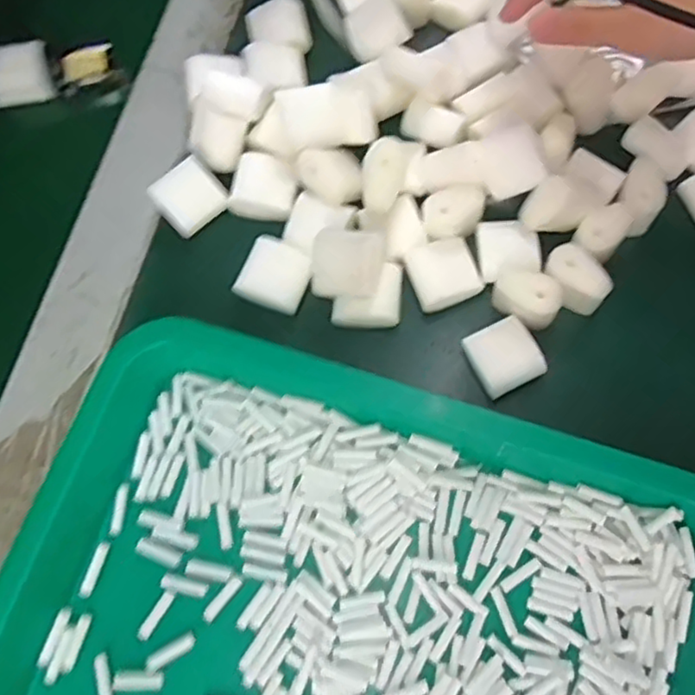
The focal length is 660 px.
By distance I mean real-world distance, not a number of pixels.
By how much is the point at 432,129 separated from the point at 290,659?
29.1cm

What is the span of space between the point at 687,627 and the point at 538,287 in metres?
0.178

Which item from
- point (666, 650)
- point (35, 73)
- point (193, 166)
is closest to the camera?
point (666, 650)

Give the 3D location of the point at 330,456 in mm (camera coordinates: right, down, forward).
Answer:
(-7, 55, 351)

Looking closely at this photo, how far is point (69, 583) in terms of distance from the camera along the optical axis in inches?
14.11

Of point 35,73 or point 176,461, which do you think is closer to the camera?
point 176,461

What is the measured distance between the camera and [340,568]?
1.107ft

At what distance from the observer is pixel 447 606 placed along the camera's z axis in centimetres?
32.7

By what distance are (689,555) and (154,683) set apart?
26.1 centimetres

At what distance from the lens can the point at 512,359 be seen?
34.3 cm

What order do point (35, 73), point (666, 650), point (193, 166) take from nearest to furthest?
point (666, 650)
point (193, 166)
point (35, 73)

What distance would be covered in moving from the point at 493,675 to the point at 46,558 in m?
0.225

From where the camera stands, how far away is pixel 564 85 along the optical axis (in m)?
0.374

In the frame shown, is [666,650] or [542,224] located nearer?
[666,650]

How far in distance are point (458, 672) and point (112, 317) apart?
0.265m

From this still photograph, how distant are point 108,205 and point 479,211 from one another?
0.228m

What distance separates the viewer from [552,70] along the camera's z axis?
14.64 inches

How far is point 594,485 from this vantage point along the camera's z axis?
32.2cm

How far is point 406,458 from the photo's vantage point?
346mm

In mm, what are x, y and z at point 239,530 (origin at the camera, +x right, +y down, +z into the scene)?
(-52, 91, 351)

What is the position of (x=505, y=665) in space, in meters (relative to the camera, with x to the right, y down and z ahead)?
(0.076, 0.149, 0.317)

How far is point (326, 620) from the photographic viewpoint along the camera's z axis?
0.332m

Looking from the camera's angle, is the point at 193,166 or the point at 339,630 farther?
the point at 193,166
